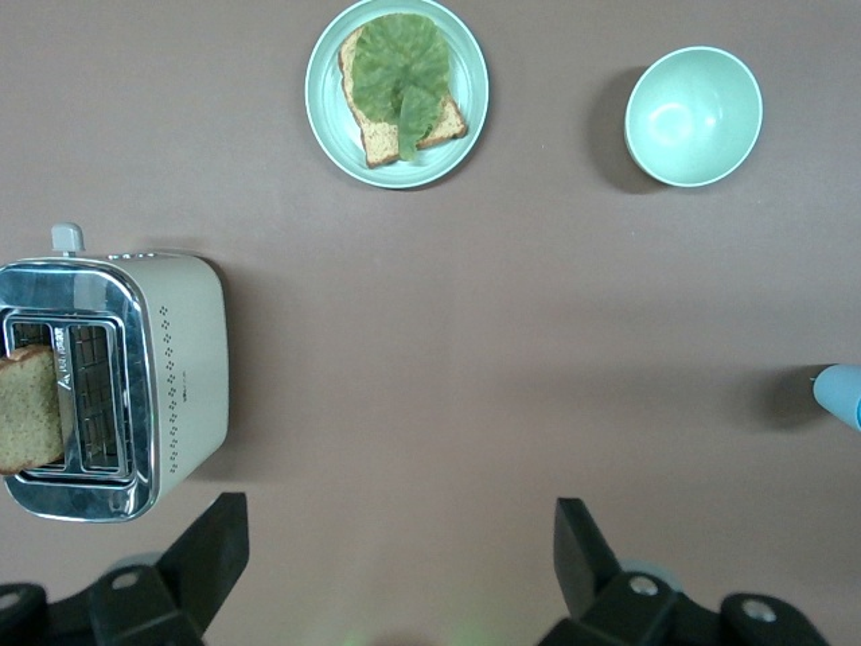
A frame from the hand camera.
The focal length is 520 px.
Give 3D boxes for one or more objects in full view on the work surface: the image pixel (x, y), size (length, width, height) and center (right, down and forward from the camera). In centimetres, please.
1. mint green bowl: [693, 116], [13.1, 12.6, 5.2], [27.1, -21.3, 54.9] cm

